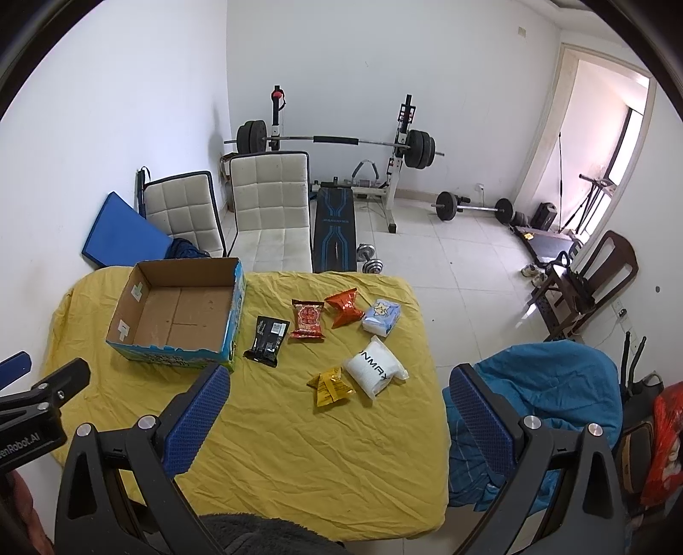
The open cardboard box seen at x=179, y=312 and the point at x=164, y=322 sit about 5.2 cm from each other.
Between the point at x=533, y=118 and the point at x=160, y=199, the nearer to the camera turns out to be the point at x=160, y=199.
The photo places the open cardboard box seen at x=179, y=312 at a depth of 60.7 cm.
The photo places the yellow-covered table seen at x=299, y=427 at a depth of 47.1 cm.
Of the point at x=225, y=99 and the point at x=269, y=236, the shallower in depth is the point at x=269, y=236.
